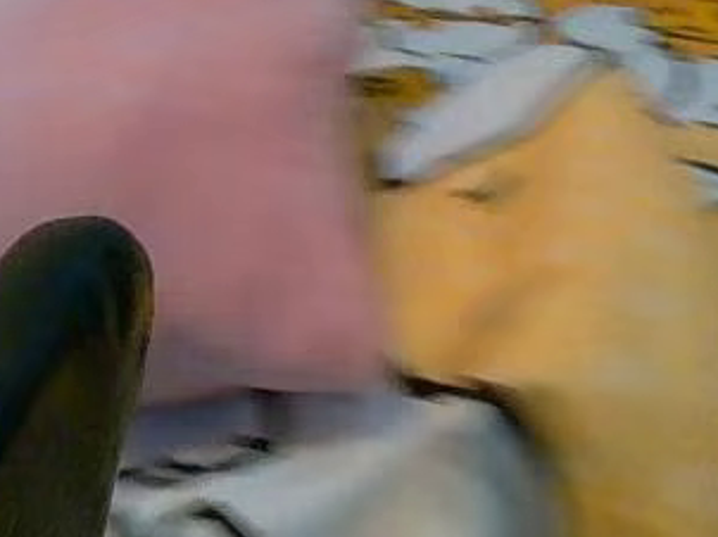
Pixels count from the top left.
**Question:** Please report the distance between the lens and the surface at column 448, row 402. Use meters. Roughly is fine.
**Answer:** 0.25 m from the camera.

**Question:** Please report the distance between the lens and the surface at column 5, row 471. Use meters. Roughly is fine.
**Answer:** 0.07 m from the camera.

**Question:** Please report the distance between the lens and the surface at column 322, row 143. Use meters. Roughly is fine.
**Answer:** 0.33 m from the camera.

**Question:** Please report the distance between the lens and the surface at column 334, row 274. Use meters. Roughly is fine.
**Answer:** 0.29 m from the camera.

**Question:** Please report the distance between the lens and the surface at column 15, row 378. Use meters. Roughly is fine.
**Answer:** 0.07 m from the camera.

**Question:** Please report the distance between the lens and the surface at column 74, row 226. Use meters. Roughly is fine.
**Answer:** 0.10 m from the camera.

